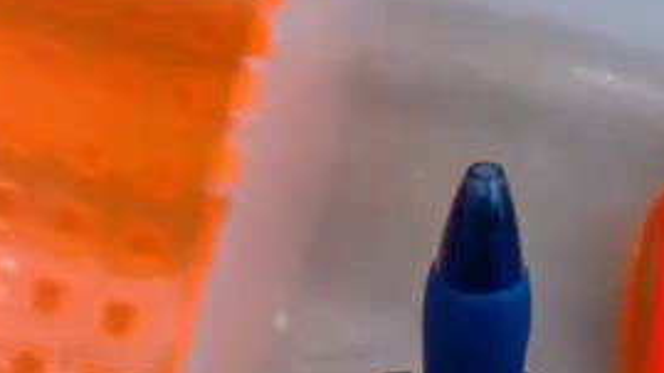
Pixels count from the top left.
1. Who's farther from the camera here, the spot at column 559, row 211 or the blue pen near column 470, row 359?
The spot at column 559, row 211
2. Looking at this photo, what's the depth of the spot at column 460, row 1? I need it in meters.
0.180 m
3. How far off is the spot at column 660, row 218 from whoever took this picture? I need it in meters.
0.168 m
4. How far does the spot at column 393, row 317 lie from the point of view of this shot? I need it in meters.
0.175 m
